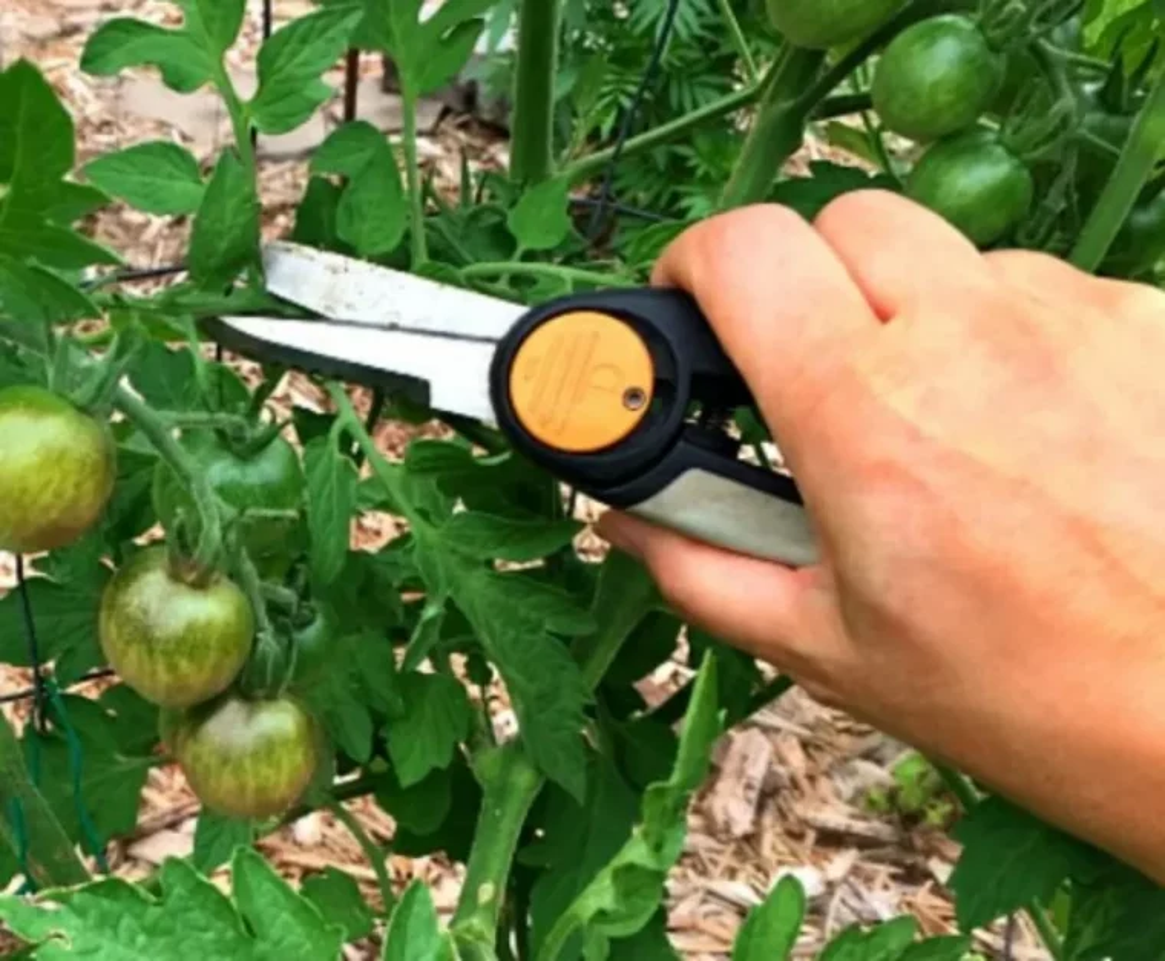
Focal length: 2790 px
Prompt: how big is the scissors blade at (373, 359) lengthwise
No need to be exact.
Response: At full length, the scissors blade at (373, 359) measures close to 65 mm.

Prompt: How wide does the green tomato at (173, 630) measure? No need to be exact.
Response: From the image, the width of the green tomato at (173, 630) is estimated at 33 mm.

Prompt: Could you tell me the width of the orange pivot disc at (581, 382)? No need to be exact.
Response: The orange pivot disc at (581, 382) has a width of 30 mm.

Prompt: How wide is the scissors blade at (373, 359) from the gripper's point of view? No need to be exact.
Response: The scissors blade at (373, 359) is approximately 13 mm in width.

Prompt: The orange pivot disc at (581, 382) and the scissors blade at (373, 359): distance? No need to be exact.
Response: The real-world distance between the orange pivot disc at (581, 382) and the scissors blade at (373, 359) is approximately 49 mm.

